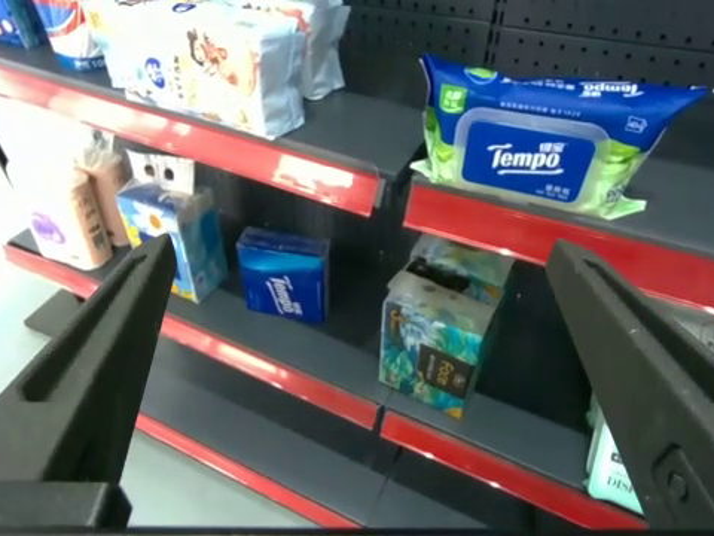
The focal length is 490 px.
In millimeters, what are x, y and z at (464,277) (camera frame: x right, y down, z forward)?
(143, 13, 670)

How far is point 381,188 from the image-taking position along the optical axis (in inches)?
18.88

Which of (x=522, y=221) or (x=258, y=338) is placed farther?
(x=258, y=338)

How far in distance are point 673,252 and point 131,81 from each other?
0.590m

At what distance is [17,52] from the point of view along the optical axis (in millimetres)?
706

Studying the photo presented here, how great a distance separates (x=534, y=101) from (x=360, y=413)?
0.540 meters

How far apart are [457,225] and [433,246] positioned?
0.874 feet

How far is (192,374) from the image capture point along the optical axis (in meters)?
1.301

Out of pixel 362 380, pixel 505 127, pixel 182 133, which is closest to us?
pixel 505 127

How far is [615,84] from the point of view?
1.271ft

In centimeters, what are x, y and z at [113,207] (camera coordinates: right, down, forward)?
(-51.0, -12.6, 100.3)

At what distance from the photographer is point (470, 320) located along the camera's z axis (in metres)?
0.622

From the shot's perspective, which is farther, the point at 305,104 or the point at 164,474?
the point at 164,474

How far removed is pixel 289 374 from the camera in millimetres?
826

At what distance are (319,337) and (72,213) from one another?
559 millimetres

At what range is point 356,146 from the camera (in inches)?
20.02

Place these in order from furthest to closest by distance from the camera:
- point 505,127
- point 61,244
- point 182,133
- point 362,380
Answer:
point 61,244 → point 362,380 → point 182,133 → point 505,127

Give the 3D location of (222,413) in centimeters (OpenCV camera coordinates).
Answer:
(-34.1, 36.6, 121.9)

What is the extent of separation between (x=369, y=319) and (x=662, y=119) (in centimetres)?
59.8

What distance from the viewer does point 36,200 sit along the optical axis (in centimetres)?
96.0

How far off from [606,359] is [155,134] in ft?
1.954

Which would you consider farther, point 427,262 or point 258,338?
point 258,338

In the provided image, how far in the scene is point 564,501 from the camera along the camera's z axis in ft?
2.159
